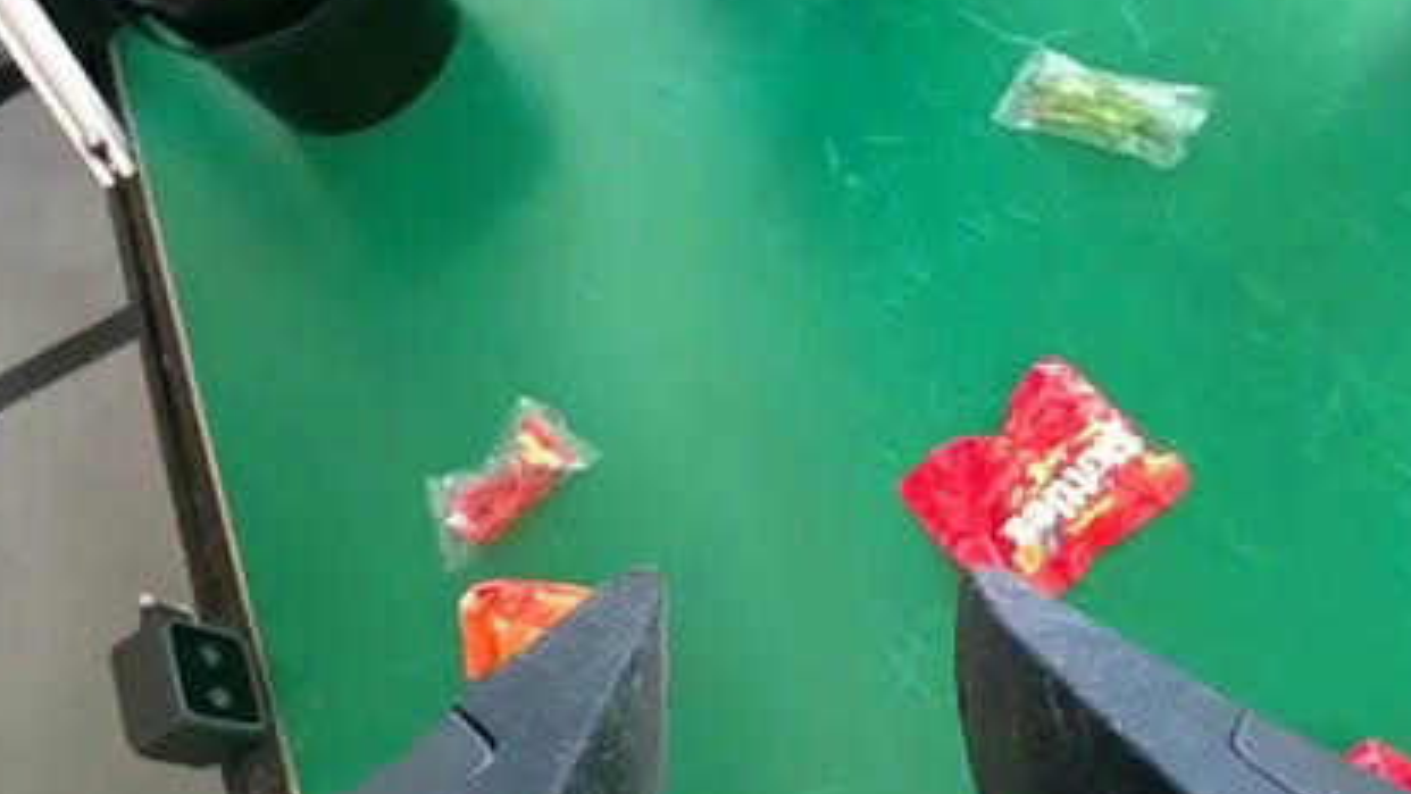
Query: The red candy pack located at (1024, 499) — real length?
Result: About 7.6 cm.
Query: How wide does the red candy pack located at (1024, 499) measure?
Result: About 5.3 cm.
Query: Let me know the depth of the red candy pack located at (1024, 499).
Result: About 38.7 cm.
